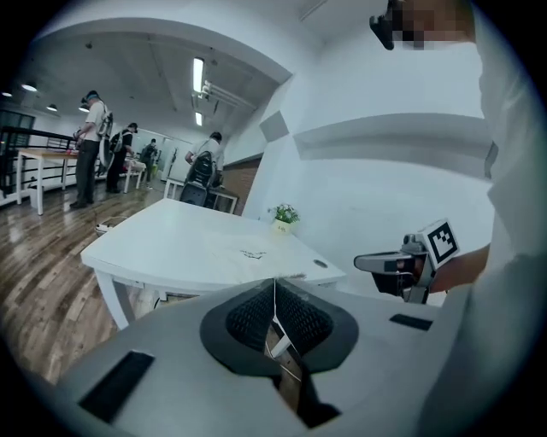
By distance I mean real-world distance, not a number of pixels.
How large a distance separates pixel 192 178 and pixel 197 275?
1.658m

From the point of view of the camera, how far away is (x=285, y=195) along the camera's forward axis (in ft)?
3.576

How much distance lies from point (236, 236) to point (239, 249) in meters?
0.103

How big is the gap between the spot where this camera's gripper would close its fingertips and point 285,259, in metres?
0.363

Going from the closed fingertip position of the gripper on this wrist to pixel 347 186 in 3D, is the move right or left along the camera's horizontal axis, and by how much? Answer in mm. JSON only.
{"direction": "right", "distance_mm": 420}

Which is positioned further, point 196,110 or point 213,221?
point 196,110

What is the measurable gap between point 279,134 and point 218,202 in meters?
3.239

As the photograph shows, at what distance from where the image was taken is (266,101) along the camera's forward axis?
2224 millimetres

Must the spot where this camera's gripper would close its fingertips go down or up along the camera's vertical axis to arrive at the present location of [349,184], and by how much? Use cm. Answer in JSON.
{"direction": "up", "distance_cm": 23.6}

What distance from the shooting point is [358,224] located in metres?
0.594

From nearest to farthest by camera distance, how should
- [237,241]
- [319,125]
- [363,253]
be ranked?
[237,241], [363,253], [319,125]

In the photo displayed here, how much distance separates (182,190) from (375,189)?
1944 mm

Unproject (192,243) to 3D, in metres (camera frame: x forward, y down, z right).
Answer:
(0.337, 0.080, -0.236)

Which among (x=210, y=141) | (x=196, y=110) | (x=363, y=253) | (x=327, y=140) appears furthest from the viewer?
(x=196, y=110)

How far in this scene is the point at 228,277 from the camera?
0.265 meters

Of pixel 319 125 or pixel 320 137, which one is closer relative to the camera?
pixel 319 125

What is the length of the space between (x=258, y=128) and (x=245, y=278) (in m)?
2.472

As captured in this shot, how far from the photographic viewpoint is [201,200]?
5.286 ft

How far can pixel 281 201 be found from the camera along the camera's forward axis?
1091 mm

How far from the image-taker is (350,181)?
0.670 metres

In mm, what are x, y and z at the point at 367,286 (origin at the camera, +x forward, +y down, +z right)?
(478, 324, 430)

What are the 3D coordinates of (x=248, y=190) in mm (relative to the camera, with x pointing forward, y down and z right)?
(2100, -428, -425)

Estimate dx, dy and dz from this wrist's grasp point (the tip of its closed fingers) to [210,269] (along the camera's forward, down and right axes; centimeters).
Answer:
(15.9, 6.9, -15.4)

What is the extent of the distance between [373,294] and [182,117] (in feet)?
21.096

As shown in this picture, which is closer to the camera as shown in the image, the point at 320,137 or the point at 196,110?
the point at 320,137

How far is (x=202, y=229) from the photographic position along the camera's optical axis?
45.3 cm

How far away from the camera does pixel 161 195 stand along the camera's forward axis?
3.209 metres
